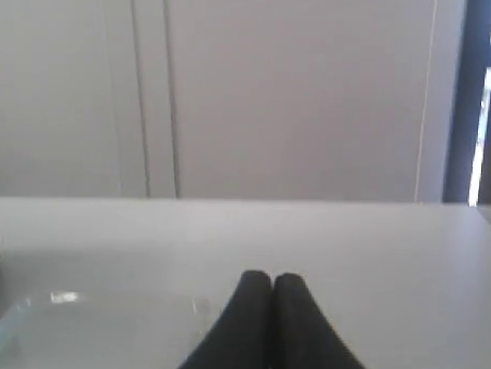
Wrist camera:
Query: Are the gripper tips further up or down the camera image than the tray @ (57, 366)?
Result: The gripper tips are further up in the camera image.
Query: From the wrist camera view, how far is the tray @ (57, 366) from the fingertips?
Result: Distance from the claw tips to the tray @ (57, 366) is estimated at 38.5 centimetres.
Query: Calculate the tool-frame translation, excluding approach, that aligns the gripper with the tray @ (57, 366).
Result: To line the gripper up with the tray @ (57, 366) in its own frame, it should move 17.2 centimetres to the left and 23.1 centimetres down.
